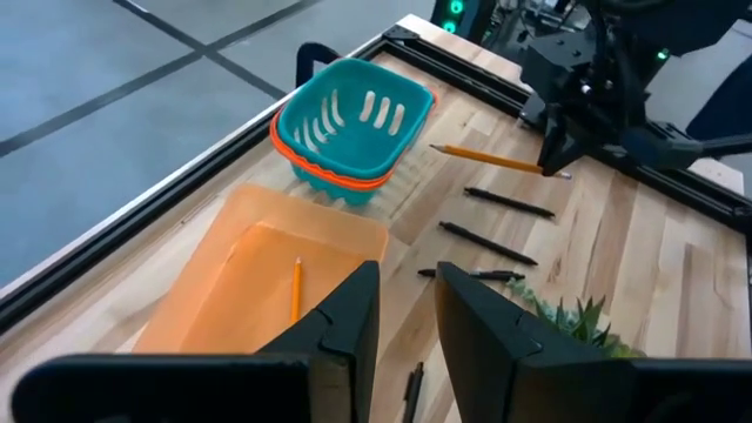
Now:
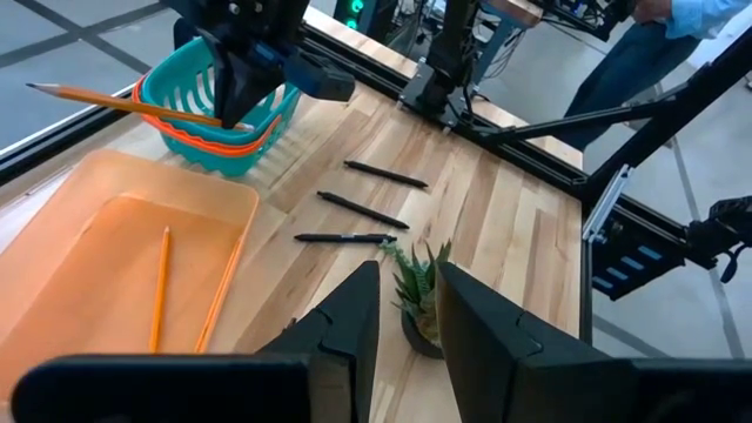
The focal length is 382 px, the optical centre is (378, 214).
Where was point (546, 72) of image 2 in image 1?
[670, 64]
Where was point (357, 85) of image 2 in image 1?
[473, 101]
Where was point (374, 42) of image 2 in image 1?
[487, 52]
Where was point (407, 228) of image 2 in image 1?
[534, 264]
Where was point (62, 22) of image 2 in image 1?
[188, 41]
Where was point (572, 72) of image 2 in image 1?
[704, 62]
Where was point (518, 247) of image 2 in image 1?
[666, 290]
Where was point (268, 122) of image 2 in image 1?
[396, 155]
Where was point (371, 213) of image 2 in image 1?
[495, 246]
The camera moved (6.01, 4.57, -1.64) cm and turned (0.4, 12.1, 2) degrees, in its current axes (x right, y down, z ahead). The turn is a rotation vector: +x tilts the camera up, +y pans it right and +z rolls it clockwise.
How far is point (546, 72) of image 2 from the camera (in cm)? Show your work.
Match in image 1: (670, 64)
Lens distortion: small
Without the rotation = (670, 64) rotated by (-0.4, -12.1, -2) degrees = (554, 77)
Parallax in x = 554 - 546 = 8 px, too small to triangulate
Depth ≈ 306.5 cm
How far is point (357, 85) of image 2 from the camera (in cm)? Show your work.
Match in image 1: (473, 101)
Lens distortion: small
Without the rotation = (473, 101) rotated by (-0.4, -12.1, -2) degrees = (387, 105)
Parallax in x = 387 - 357 = 30 px
Pixels from centre = 387 - 378 = 9 px
Depth = (focal length × move right - pixels from centre × move ahead) / parallax = (382 × 6.01 - 9 × (-1.64)) / 30 = (2295.82 - (-14.76)) / 30 = 2310.58 / 30 = 77.0 cm
